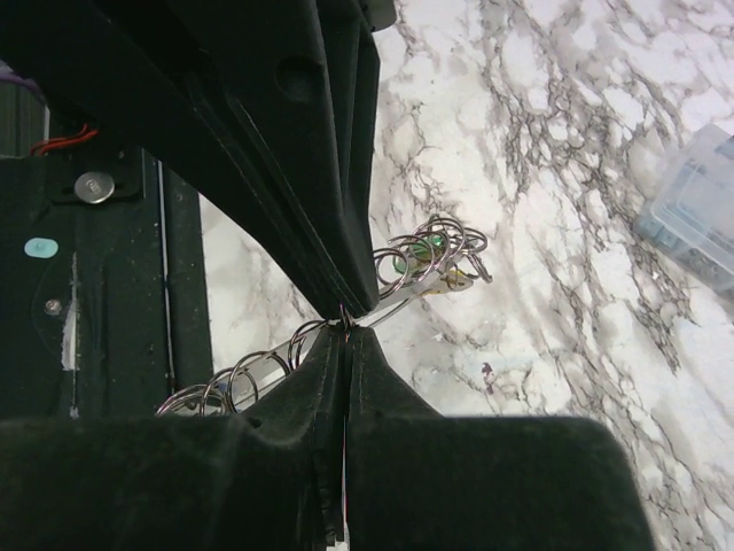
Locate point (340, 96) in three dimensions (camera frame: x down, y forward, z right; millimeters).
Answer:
(-45, 112, -8)

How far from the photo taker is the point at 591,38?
1.719 ft

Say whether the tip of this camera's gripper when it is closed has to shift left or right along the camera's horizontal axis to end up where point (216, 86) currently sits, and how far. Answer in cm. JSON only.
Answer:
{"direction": "left", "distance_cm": 2.3}

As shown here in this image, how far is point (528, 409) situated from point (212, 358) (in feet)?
0.813

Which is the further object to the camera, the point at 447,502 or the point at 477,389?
the point at 477,389

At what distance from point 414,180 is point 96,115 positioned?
354 millimetres

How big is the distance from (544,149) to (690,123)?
19.5cm

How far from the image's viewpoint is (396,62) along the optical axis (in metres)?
0.465

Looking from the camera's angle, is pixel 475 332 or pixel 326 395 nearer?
pixel 326 395

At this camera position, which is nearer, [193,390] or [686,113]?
[193,390]

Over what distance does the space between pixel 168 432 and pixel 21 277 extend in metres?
0.386

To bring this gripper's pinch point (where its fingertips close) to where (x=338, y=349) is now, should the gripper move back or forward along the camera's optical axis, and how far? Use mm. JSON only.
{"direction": "back", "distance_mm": 31}

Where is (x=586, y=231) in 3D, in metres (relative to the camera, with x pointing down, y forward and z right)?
(-0.045, 0.423, 0.204)

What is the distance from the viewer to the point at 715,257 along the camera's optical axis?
390mm

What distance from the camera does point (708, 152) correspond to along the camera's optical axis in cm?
42.9

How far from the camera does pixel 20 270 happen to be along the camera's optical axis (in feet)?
1.090

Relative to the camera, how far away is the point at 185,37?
0.252ft

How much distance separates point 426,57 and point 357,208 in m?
0.404

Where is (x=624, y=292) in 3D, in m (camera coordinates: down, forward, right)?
(0.012, 0.405, 0.230)

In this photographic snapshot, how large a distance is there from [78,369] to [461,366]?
0.283 meters

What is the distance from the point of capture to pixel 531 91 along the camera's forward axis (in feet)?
1.568

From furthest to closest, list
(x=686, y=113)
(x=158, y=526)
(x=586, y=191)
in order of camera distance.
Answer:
1. (x=686, y=113)
2. (x=586, y=191)
3. (x=158, y=526)

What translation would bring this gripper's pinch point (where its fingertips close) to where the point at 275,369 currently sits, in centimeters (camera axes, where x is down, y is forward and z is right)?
(4.7, 18.2, -6.4)

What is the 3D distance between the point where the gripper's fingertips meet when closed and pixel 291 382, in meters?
0.055

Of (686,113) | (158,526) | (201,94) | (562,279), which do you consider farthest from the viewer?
(686,113)

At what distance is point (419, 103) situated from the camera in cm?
44.9

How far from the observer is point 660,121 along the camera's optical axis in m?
0.491
